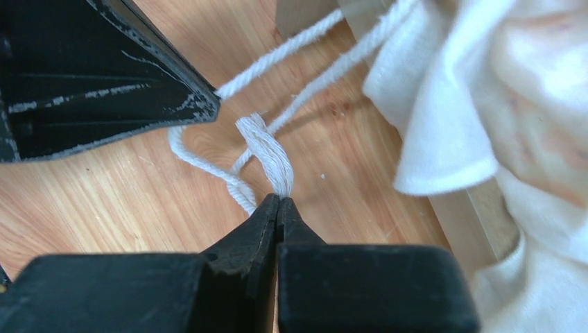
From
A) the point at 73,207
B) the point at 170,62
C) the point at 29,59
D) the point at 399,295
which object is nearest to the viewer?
the point at 399,295

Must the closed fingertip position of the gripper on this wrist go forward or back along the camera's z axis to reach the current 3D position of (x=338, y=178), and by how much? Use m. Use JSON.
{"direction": "forward", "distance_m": 0.087}

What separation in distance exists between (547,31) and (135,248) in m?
0.255

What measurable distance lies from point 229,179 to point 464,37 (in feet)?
0.569

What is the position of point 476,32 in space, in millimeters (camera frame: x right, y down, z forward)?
(56, -40, 90)

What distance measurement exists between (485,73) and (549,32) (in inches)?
0.73

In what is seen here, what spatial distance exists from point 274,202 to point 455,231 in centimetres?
9.1

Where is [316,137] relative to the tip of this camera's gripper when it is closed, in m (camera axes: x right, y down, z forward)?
(0.026, -0.040, 0.084)

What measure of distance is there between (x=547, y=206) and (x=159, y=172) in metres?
0.222

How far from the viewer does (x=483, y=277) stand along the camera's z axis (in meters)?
0.128

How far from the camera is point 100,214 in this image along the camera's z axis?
21.8 centimetres

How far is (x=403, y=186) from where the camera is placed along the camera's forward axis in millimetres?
107

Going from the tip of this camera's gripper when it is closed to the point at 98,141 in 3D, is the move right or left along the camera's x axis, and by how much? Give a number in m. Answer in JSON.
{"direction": "left", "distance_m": 0.069}

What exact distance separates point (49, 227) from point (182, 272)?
24.5 centimetres

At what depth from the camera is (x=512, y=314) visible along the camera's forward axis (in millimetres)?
110

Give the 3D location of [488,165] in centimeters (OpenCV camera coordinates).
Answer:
(7.3, 0.0, 10.9)

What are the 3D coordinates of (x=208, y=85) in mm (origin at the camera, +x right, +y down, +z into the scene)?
(-38, -37, 138)

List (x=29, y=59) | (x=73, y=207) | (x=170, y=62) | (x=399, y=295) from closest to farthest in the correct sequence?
1. (x=399, y=295)
2. (x=29, y=59)
3. (x=170, y=62)
4. (x=73, y=207)

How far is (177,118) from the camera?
13.4 centimetres

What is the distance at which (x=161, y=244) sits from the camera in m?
0.223

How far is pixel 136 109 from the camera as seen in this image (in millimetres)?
120

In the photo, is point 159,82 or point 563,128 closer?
point 563,128

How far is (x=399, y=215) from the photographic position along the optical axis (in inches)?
9.57

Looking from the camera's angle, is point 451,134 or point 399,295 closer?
point 399,295

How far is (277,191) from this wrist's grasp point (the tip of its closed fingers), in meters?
0.006

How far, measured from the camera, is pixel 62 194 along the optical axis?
21.4 cm

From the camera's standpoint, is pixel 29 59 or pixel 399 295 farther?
pixel 29 59
